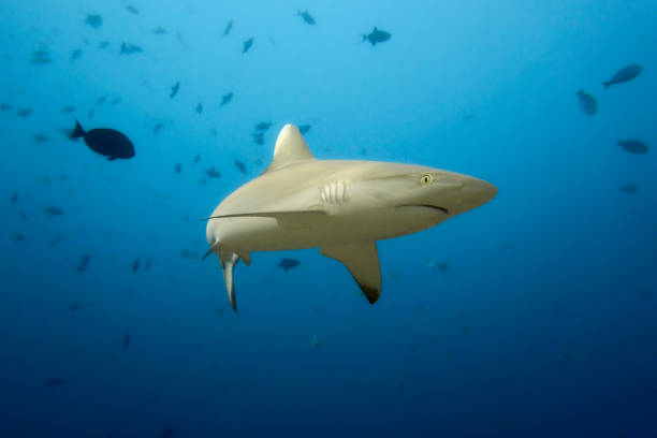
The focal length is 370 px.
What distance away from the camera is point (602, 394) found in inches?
559

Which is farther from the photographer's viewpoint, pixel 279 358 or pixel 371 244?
pixel 279 358

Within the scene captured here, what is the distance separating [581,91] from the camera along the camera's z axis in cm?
863

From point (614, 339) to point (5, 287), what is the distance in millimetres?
24536

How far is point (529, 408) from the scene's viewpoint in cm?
1341

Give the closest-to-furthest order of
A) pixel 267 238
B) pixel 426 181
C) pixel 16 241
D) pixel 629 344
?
pixel 426 181 → pixel 267 238 → pixel 16 241 → pixel 629 344

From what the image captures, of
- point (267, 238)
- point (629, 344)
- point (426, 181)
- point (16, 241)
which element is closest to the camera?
point (426, 181)

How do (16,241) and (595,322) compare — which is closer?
(16,241)

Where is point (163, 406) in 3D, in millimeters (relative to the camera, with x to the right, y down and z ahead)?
(-5594, 6359, 12453)

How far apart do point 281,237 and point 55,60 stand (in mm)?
19982

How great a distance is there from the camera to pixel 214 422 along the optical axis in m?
12.4

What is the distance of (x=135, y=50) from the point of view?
9.86 m

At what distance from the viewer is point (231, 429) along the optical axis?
12.5 metres

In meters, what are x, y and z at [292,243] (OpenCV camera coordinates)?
(-0.22, 0.15, 2.26)

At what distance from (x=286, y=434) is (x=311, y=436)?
37.0 inches

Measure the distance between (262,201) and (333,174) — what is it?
0.54 metres

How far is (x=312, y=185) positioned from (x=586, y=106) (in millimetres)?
9617

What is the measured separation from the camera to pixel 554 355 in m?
15.2

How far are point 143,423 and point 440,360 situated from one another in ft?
36.1

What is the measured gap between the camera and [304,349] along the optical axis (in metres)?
15.7

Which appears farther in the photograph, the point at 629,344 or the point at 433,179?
the point at 629,344

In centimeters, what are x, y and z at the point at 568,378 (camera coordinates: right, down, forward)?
(918, 610, 1404)

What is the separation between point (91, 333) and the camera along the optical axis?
13828mm
